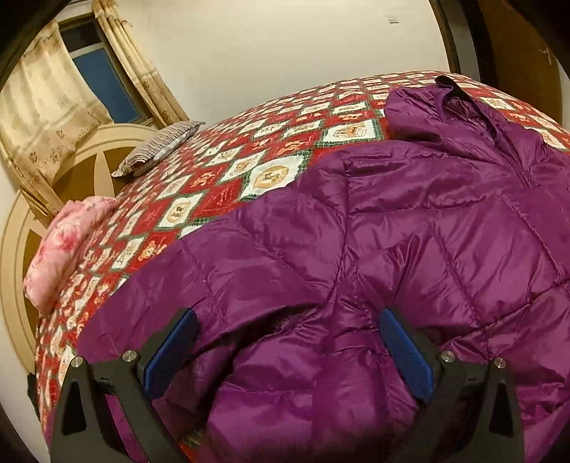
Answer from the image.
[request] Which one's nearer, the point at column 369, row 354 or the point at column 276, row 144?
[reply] The point at column 369, row 354 is in front.
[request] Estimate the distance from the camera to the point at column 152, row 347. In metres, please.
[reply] It's about 0.070m away.
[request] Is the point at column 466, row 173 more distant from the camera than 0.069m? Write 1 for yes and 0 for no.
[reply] 1
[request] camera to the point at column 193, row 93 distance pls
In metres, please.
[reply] Depth: 1.656m.
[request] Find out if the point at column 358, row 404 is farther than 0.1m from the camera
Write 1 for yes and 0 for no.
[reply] 0
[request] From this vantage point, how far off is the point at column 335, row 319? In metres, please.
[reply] The point at column 335, row 319 sits about 0.102m away.
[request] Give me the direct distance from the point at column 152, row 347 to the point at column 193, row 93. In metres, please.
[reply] 2.388m or so.
